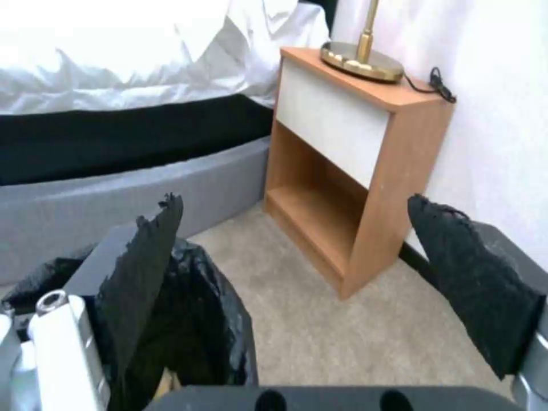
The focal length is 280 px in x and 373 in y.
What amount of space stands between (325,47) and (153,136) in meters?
0.502

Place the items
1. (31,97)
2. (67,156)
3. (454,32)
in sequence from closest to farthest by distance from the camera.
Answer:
1. (31,97)
2. (67,156)
3. (454,32)

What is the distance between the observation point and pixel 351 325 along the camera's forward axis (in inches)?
29.84

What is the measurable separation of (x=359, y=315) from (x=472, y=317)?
74.5 cm

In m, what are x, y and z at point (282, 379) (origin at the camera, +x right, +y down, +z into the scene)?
(0.019, 0.294, 0.626)

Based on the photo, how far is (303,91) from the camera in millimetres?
783

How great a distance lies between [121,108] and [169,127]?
4.88 inches

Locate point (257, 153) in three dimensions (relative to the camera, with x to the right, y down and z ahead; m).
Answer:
(-0.058, -0.133, 0.945)

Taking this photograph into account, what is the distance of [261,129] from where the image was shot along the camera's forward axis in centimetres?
96.9

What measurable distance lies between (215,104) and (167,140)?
0.509ft

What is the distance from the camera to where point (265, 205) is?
3.360 feet

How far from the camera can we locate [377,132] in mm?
632

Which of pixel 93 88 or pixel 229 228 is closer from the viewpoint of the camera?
pixel 93 88

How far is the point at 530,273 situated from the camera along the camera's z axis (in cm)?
7.8

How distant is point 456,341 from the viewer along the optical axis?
0.774 metres

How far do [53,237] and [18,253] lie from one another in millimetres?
71

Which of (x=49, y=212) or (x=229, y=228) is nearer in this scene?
(x=49, y=212)

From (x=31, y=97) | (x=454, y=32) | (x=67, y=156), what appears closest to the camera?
(x=31, y=97)

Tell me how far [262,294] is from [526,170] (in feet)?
2.342

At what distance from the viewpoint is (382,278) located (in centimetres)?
90.1

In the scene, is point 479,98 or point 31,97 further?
point 479,98

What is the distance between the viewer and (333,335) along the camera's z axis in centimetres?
72.6

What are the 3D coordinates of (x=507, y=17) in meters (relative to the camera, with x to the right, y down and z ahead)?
(0.572, -0.348, 0.684)
